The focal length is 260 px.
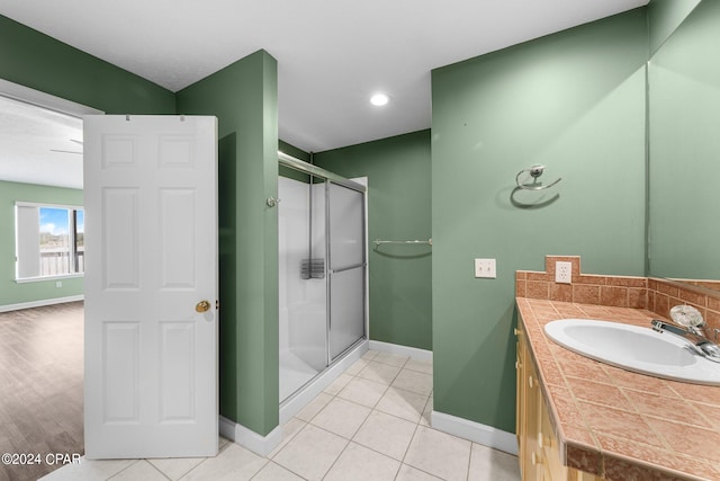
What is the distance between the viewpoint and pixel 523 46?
1.51m

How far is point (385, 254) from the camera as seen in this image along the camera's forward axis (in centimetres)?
294

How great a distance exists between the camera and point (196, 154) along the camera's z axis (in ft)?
5.09

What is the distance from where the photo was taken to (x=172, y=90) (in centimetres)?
200

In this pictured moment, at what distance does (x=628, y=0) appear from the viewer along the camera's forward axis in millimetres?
1245

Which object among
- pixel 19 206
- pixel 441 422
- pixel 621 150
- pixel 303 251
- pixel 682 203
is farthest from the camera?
pixel 19 206

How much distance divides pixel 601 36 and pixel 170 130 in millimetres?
2432

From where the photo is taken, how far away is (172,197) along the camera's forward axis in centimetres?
154

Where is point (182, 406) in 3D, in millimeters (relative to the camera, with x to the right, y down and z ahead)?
(-1061, 990, 1552)

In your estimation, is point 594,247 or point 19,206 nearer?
point 594,247

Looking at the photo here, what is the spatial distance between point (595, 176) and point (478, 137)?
0.64 meters

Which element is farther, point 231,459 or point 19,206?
point 19,206

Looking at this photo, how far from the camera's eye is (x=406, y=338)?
112 inches

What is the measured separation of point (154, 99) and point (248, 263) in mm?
1437

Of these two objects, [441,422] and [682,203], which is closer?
[682,203]

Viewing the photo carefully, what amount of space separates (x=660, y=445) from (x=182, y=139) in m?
2.17

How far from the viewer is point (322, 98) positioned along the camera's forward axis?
2119mm

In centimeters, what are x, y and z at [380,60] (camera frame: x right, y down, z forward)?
(13, -116, 167)

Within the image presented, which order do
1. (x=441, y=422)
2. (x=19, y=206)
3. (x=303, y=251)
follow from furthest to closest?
(x=19, y=206), (x=303, y=251), (x=441, y=422)

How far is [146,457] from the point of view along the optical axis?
5.01ft

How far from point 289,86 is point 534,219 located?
75.3 inches

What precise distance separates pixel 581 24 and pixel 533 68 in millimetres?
268

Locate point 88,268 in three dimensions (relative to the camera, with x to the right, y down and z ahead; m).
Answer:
(-1.58, 0.16, 1.50)
